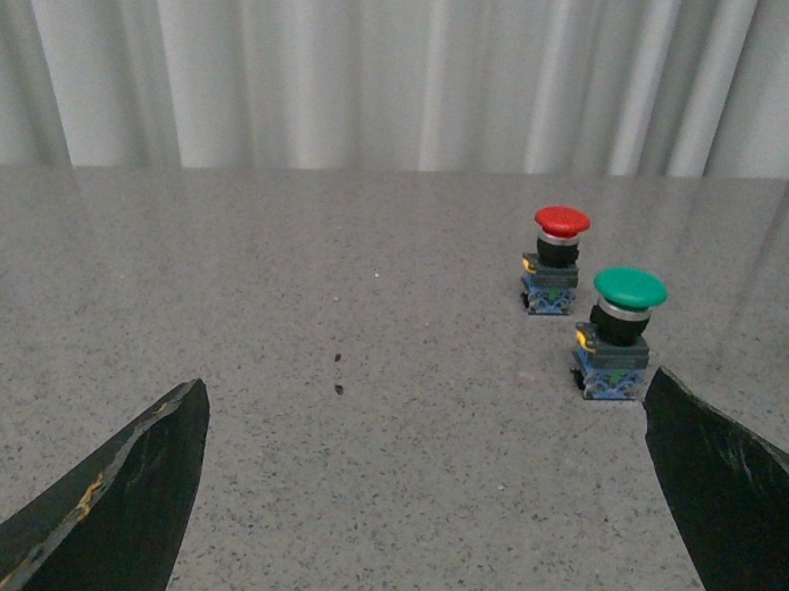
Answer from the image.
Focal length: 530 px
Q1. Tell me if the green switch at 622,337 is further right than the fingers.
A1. yes

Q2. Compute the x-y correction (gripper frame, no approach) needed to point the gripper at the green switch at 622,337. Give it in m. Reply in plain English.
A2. To center the green switch at 622,337 on the tool axis, the gripper moves 0.137 metres right and 0.110 metres down.

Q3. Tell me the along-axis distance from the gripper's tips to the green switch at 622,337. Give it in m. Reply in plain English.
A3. Along the gripper's pointing direction, the green switch at 622,337 lies ahead of the fingertips by 0.168 metres.

